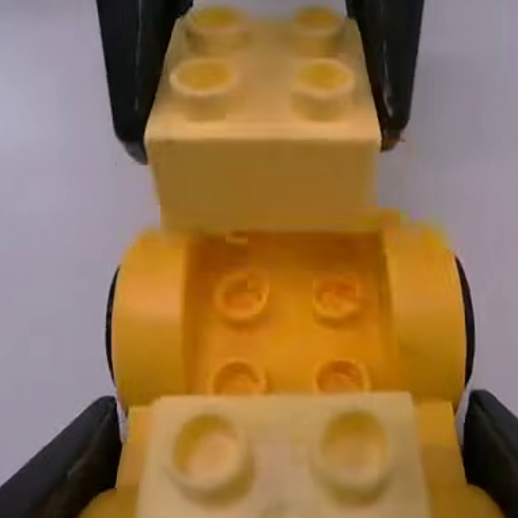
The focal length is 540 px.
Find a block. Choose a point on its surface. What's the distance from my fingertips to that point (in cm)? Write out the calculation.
Where the fingertips would meet: pixel (296, 428), depth ≈ 9.5 cm
Block: pixel (259, 475), depth ≈ 5.9 cm
Ahead = object depth − fingertip depth = 5.9 − 9.5 = -3.6 cm
Right of the fingertips ≈ -0.4 cm
Down from the fingertips ≈ -0.8 cm
Distance = √(ahead² + right² + down²) = √((-3.6)² + (-0.4)² + (-0.8)²) = 3.7 cm
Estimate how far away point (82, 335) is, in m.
0.118
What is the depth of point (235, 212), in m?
0.081
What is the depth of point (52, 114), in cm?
16.8
